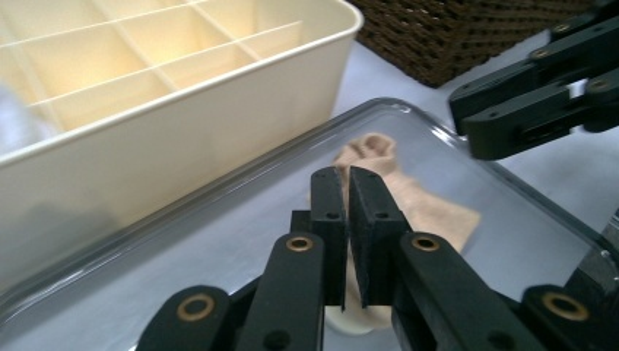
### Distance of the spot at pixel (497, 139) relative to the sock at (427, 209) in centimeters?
4.8 cm

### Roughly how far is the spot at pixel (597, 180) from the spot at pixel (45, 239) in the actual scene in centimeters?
34.1 cm

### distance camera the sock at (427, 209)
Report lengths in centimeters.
16.1 cm

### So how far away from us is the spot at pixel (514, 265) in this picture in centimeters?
18.1 cm

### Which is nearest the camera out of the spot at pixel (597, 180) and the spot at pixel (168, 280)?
The spot at pixel (168, 280)

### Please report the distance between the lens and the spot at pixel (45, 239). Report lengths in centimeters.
13.8 cm

